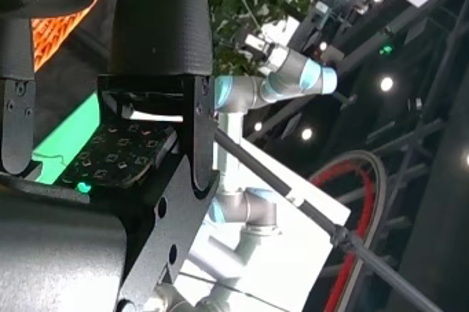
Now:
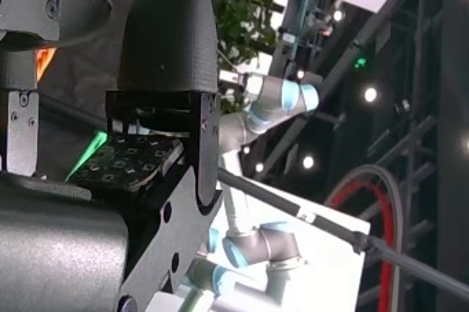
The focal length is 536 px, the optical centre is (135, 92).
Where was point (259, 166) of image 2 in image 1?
[258, 126]
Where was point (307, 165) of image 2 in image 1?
[305, 136]
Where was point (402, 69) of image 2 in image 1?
[425, 67]
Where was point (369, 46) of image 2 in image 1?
[399, 35]
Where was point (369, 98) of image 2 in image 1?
[384, 86]
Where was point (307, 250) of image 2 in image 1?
[284, 222]
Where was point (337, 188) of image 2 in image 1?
[327, 166]
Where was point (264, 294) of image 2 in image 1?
[233, 252]
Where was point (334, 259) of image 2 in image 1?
[308, 236]
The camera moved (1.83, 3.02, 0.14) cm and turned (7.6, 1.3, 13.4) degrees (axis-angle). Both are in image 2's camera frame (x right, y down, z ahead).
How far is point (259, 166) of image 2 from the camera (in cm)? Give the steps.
Match in image 1: (258, 126)
Lens distortion: small
Corrected for the turn = (258, 126) rotated by (-7.6, -1.3, -13.4) degrees = (260, 169)
Parallax in y = 169 - 166 = 3 px, too small to triangulate
Depth by eye ~ 520.6 cm
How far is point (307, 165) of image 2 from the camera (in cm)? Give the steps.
Match in image 1: (305, 136)
Lens distortion: small
Corrected for the turn = (305, 136) rotated by (-7.6, -1.3, -13.4) degrees = (308, 168)
Parallax in y = 168 - 165 = 3 px, too small to triangulate
Depth by eye ~ 521.7 cm
